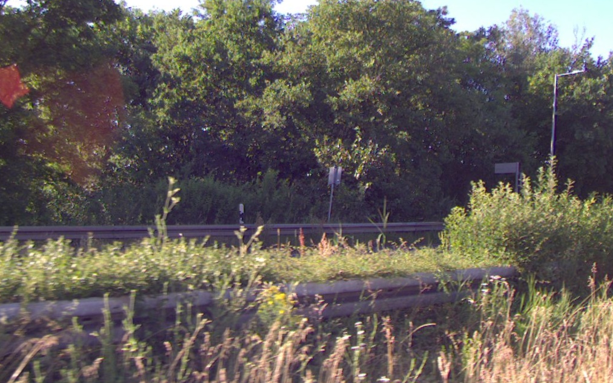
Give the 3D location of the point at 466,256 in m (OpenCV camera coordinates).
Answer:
(1.63, 0.65, 6.38)

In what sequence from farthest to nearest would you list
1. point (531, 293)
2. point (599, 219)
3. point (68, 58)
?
1. point (68, 58)
2. point (599, 219)
3. point (531, 293)

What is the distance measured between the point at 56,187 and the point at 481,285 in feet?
123

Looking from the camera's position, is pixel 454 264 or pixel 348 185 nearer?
pixel 454 264

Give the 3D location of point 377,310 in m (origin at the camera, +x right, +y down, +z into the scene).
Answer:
(0.60, 0.99, 5.22)

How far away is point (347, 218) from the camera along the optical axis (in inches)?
798

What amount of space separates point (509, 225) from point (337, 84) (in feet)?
65.8

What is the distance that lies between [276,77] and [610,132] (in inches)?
909

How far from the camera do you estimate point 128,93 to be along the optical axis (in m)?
18.3

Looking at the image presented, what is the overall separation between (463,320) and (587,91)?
1423 inches

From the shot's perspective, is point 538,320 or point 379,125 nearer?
point 538,320

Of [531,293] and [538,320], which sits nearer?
[538,320]

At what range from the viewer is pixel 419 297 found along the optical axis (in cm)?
540

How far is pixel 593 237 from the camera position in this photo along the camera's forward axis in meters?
6.91

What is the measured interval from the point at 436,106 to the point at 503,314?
70.1 feet

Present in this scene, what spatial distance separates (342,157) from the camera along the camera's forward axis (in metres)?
22.4

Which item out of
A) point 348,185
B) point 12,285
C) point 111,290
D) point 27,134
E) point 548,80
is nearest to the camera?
point 12,285

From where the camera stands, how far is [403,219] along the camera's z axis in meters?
22.5

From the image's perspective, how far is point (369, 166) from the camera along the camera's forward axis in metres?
22.7

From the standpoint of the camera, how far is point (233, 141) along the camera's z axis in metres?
27.0

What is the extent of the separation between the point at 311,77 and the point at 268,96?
2.76 metres

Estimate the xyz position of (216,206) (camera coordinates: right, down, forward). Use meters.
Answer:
(-2.84, 0.45, 18.43)

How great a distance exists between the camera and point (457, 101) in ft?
81.1
